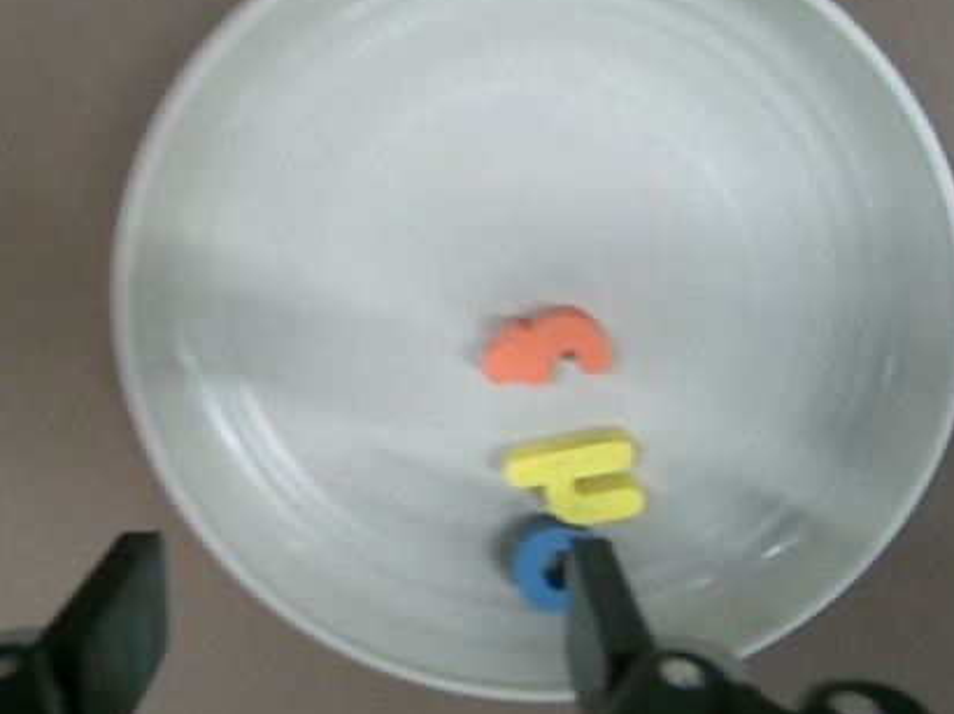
(1) how much to nudge the hand left or right for the plate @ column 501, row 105
Report lengths in centimeters.
Solution: Right 2.8 cm
(2) How far in front of the end effector tip, along its axis, is the plate in centimeters?
Solution: 6.5 cm
(3) Operator here: in the gripper camera, should I jog up or down to aim at the plate?
Solution: Up
